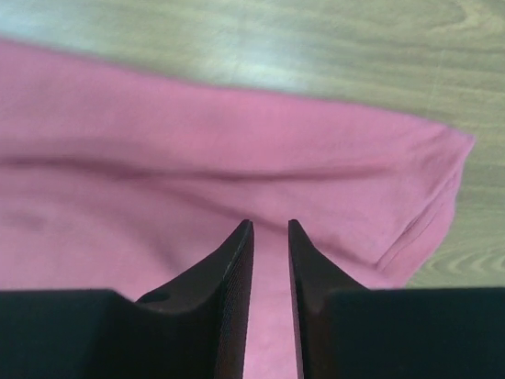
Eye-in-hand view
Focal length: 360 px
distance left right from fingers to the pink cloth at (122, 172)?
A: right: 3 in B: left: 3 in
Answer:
B
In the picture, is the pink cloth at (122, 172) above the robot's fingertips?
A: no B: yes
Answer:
B
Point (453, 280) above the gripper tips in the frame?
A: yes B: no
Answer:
B
